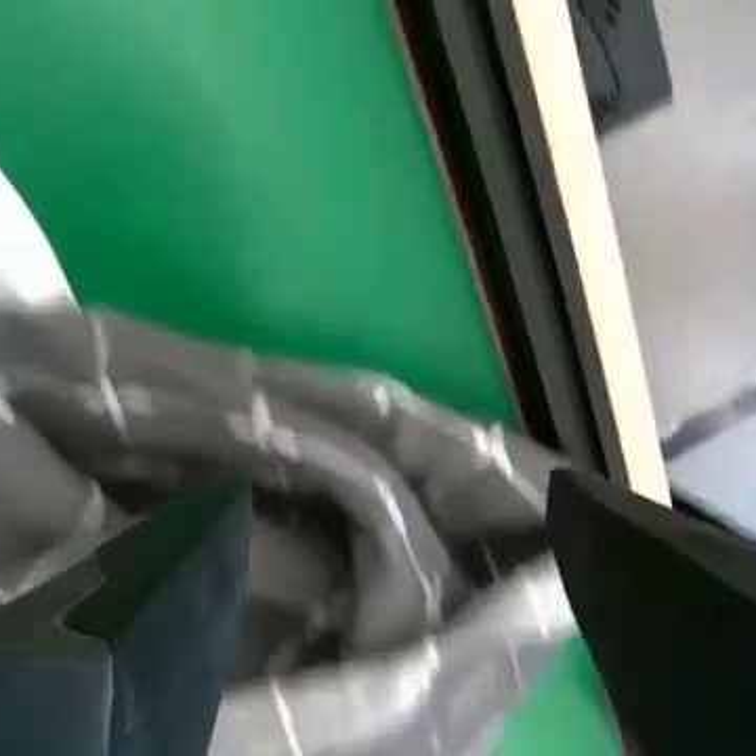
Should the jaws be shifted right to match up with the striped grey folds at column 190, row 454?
No

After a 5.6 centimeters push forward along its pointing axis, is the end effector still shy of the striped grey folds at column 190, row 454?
No

